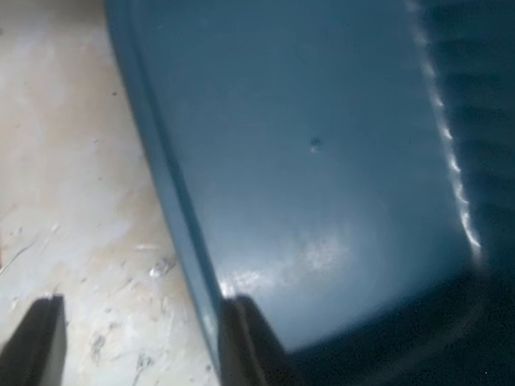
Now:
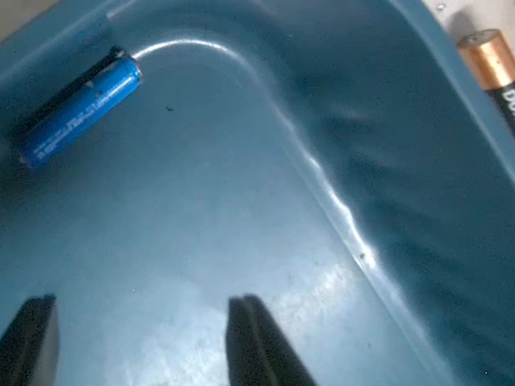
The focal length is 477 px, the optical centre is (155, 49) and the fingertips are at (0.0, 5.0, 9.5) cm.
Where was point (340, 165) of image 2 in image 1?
[428, 10]
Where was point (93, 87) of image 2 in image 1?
out of view
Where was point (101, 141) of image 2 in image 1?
out of view
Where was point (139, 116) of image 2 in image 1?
out of view
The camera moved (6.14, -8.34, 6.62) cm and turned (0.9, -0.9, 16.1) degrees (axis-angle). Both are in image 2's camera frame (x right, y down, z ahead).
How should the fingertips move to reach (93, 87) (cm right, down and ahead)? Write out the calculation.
Same point in image 1: out of view, so can't triangulate
Depth ~ 14.1 cm
Right of the camera = (x - centre x) * depth / focal length = (93 - 155) * 14.1 / 477 = -1.8 cm
Down from the camera = (y - centre y) * depth / focal length = (87 - 49) * 14.1 / 477 = 1.1 cm
From the fingertips = (right, down, depth) - fingertips = (-1.8, 1.1, 14.1) - (0.0, 5.0, 9.5) = (-1.8, -3.9, 4.6) cm
Between the fingers? no
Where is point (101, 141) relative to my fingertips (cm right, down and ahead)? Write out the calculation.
Same point in image 1: out of view, so can't triangulate
Depth ~ 14.9 cm
Right of the camera ~ -1.7 cm
Down from the camera ~ 2.7 cm
From the fingertips = (right, down, depth) - fingertips = (-1.7, 2.7, 14.9) - (0.0, 5.0, 9.5) = (-1.7, -2.3, 5.4) cm
Between the fingers? no
